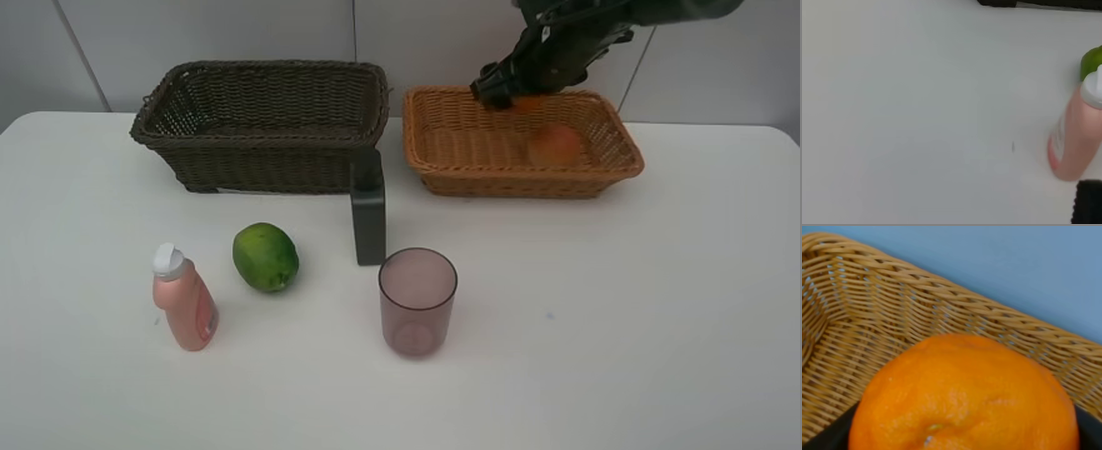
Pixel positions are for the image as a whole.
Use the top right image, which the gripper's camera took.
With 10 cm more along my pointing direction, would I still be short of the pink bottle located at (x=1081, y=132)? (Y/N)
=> Y
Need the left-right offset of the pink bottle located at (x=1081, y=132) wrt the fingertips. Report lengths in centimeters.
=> About 13.7 cm right.
